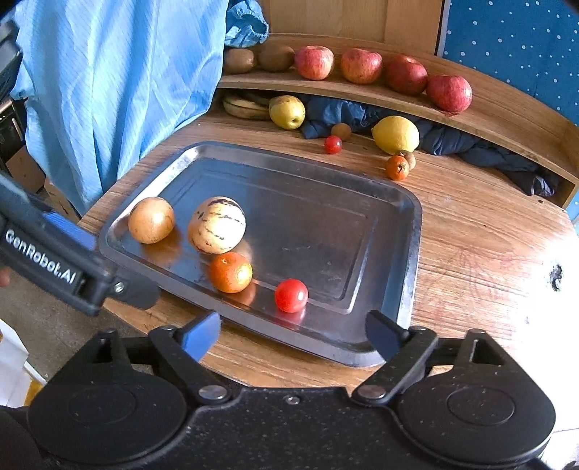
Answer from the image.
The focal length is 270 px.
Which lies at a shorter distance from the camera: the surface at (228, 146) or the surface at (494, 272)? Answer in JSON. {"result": "surface at (494, 272)"}
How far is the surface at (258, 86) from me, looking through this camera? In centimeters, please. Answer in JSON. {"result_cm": 36.0}
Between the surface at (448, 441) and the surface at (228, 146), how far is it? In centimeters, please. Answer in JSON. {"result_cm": 34.8}
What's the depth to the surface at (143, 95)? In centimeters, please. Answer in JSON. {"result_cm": 27.9}
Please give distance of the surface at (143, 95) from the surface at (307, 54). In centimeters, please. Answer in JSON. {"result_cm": 23.6}
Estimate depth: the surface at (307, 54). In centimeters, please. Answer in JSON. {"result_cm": 31.3}
